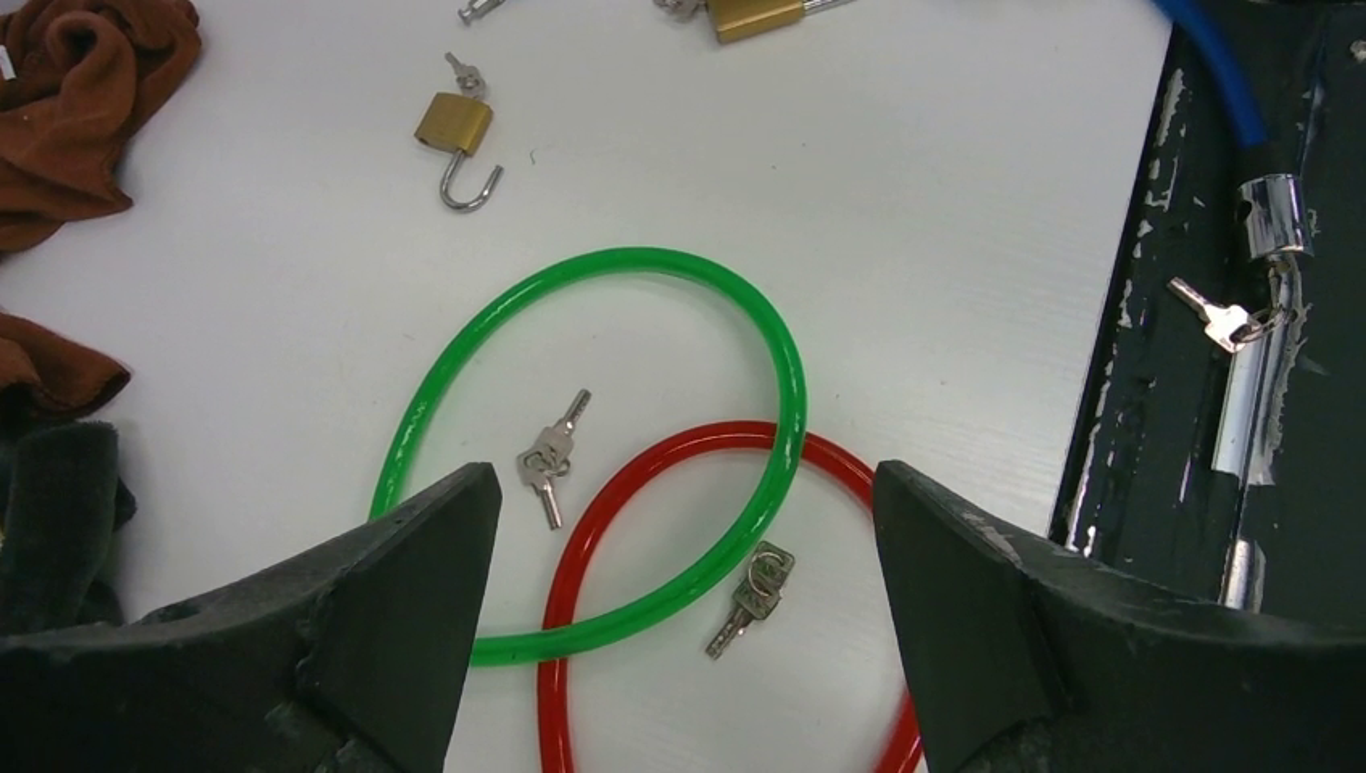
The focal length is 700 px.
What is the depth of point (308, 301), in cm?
38.8
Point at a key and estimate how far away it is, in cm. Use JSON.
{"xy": [1231, 326], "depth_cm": 30.7}
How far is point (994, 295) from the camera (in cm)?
33.1
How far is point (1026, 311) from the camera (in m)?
0.326
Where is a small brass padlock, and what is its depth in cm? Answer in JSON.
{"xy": [458, 119], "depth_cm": 39.9}
